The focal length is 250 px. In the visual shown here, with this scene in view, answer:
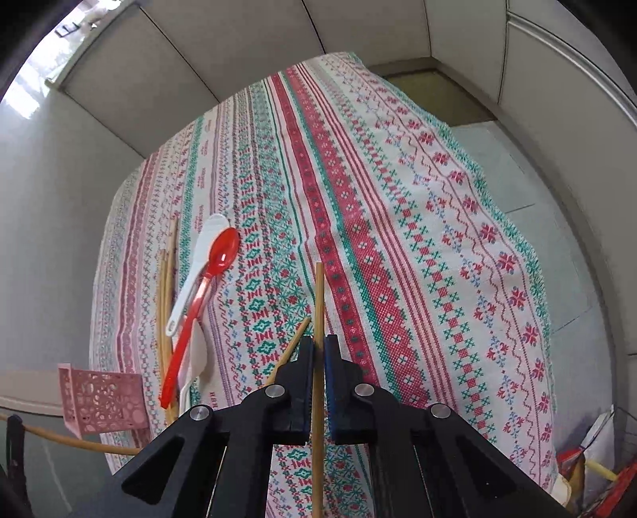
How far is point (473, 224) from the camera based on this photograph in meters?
0.160

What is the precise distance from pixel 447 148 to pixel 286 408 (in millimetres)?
246

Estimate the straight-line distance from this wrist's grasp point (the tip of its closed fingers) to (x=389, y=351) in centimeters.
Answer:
5.7

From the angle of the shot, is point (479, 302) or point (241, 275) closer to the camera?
point (479, 302)

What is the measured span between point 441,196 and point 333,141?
129 mm

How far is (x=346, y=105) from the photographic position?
0.797 ft

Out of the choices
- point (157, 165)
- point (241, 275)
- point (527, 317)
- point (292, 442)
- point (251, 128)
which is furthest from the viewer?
point (157, 165)

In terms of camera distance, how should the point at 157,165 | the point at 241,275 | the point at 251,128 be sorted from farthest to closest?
the point at 157,165 > the point at 251,128 > the point at 241,275

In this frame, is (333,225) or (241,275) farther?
(241,275)

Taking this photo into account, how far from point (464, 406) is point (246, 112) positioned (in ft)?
1.470

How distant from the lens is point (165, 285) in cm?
24.6

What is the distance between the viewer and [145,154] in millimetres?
730

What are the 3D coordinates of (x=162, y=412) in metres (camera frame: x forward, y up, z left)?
(0.202, -0.147, 0.175)

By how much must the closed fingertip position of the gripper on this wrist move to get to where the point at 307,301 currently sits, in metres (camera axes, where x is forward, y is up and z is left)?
(0.058, 0.021, 0.010)

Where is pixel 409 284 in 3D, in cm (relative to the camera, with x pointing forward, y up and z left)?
(16.5, -0.3, -6.3)

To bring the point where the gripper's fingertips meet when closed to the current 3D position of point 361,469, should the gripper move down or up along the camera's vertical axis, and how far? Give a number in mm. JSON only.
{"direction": "down", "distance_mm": 102}

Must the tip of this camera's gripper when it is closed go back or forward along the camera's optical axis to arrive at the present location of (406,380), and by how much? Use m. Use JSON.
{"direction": "forward", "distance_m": 0.020}

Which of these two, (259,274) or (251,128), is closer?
(259,274)

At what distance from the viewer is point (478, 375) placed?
134mm

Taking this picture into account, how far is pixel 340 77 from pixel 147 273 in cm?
38.6

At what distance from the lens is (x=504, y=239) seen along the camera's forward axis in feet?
0.494

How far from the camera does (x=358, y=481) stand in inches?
5.36

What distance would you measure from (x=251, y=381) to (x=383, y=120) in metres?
0.286

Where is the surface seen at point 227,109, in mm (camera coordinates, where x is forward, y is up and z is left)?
(333, 300, 163)

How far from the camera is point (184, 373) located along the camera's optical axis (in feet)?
0.638

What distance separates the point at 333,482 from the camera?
140 mm

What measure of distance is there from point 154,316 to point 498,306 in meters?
0.343
